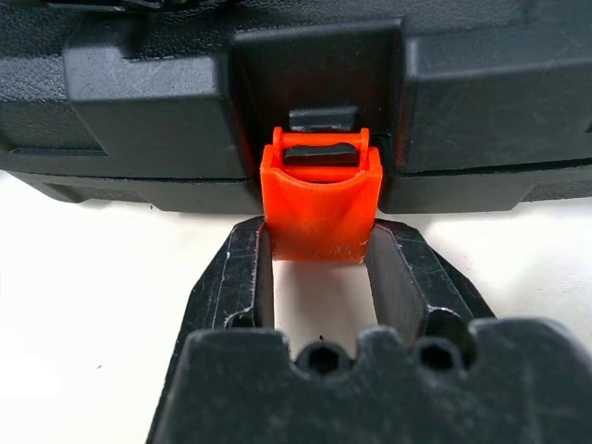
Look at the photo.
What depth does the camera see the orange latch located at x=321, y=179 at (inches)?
roughly 3.5 inches
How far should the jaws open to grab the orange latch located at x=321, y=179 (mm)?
roughly 28 millimeters
